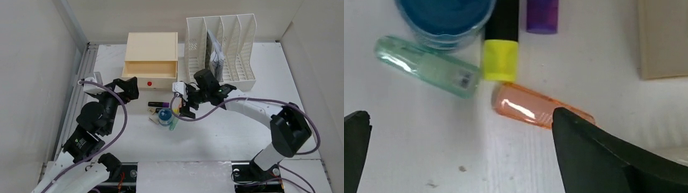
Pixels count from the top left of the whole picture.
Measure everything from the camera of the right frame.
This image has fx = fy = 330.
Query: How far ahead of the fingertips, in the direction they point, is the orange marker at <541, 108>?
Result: 6.6 centimeters
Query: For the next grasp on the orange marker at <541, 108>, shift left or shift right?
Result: right
